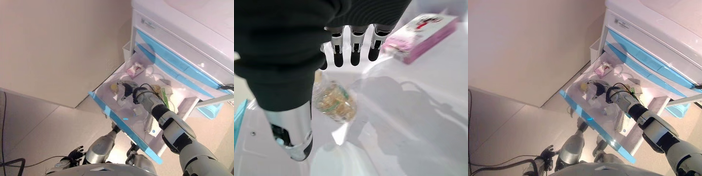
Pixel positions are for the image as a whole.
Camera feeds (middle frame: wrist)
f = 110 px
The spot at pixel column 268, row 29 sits 3.9 centimetres from the camera.
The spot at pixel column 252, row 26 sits 3.8 centimetres from the camera.
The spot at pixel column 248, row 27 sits 3.7 centimetres from the camera.
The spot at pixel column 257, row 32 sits 3.8 centimetres from the camera.
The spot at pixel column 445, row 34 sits 17.0 centimetres from the camera.
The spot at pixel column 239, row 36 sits 3.7 centimetres from the camera.
